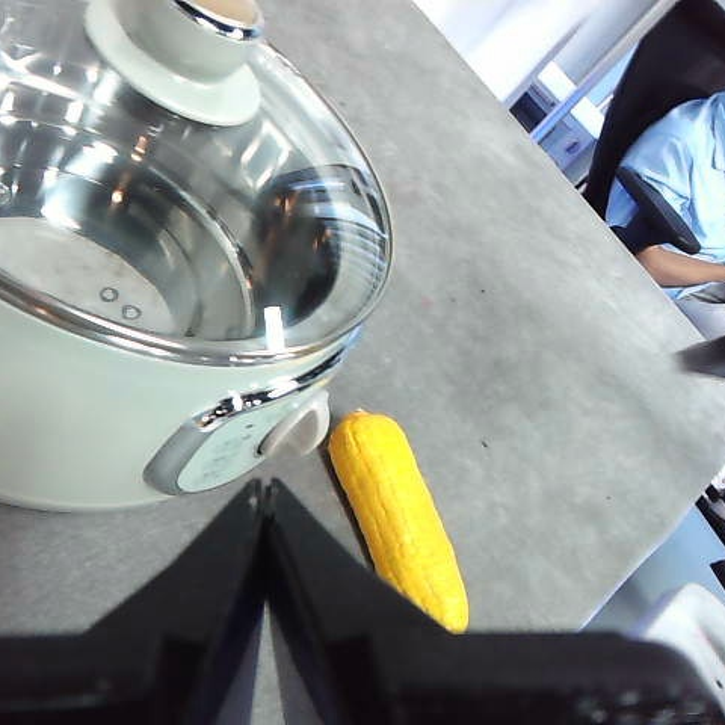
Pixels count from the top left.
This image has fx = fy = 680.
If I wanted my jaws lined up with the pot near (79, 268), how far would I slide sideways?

Left 10.4 cm

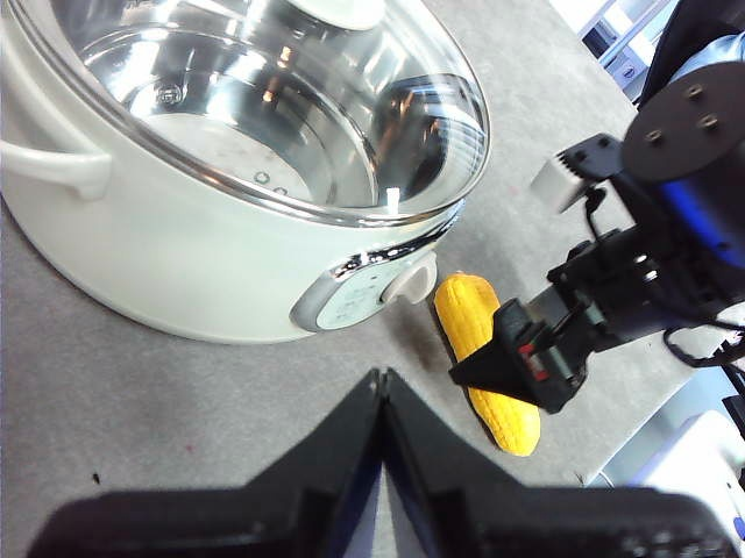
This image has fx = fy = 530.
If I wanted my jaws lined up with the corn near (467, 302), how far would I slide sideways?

Right 6.3 cm

